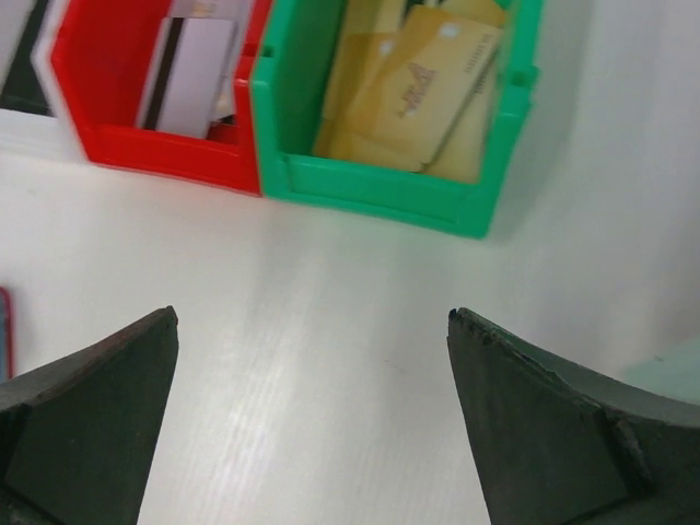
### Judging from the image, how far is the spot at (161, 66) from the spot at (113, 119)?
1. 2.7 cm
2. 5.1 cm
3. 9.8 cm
2.

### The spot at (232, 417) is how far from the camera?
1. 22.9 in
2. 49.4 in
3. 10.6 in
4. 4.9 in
3.

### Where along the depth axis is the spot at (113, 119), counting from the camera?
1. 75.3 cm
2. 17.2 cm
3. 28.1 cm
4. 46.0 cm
3.

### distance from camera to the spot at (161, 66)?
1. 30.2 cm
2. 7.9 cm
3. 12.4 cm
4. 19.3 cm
1.

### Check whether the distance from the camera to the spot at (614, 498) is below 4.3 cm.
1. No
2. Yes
1.

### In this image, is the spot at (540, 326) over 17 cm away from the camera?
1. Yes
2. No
1.

